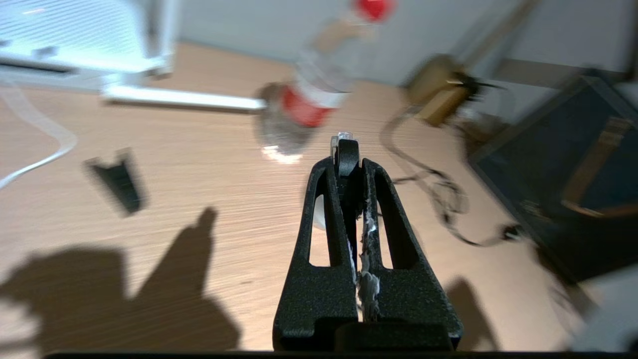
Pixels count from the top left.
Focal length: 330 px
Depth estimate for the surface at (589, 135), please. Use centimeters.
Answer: ~53.5 cm
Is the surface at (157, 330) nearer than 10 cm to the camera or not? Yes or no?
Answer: No
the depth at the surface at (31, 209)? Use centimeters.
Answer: ~26.2 cm
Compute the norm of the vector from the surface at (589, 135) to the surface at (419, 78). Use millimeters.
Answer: ~318 mm
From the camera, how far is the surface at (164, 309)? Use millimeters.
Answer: ~273 mm
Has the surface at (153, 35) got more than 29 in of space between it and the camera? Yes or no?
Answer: No
